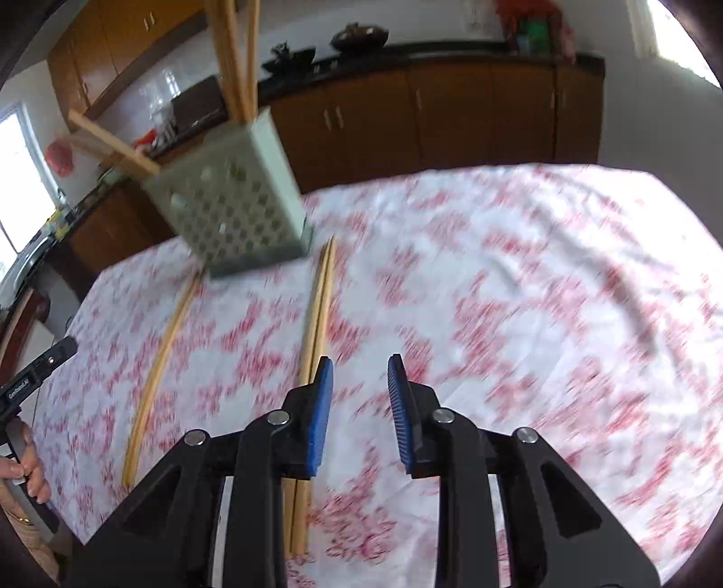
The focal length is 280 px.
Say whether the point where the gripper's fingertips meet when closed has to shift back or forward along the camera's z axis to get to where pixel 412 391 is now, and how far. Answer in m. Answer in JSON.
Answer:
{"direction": "back", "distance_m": 0.038}

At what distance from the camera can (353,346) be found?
194 millimetres

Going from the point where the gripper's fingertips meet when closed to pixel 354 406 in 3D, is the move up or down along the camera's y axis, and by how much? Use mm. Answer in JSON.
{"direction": "down", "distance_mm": 33}

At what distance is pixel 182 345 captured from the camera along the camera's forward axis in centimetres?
23.3

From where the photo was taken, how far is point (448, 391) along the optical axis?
15.6 cm

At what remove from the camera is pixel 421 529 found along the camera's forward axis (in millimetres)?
104

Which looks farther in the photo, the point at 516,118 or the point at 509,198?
the point at 516,118

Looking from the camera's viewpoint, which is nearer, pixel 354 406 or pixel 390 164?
pixel 354 406

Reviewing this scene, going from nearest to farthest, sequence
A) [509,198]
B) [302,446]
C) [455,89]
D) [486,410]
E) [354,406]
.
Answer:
[302,446], [486,410], [354,406], [509,198], [455,89]

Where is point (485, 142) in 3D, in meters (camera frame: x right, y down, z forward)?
(0.636, -0.775, 1.179)

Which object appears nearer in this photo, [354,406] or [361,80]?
[354,406]

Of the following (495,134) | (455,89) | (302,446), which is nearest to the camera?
(302,446)

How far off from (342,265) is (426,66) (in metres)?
1.235

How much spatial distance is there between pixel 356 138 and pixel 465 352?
131.5 centimetres

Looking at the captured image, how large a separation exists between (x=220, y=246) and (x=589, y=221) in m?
0.399

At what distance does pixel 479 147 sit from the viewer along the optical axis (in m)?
1.203

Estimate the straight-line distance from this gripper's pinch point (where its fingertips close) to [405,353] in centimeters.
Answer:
5.9

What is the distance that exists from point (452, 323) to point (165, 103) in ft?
7.925

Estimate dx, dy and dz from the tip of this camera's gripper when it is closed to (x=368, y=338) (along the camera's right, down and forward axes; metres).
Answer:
(0.004, -0.005, 0.066)

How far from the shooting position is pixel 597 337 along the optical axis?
14.4 centimetres

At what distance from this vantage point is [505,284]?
198 mm

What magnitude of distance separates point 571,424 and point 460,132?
4.629 feet

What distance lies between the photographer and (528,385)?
142 mm

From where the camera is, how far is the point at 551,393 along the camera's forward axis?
0.438 ft

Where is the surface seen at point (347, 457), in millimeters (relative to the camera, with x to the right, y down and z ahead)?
(-8, 95, 142)

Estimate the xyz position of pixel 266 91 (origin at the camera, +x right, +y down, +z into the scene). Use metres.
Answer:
(-0.468, -1.001, 1.052)

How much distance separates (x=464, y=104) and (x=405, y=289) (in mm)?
1300
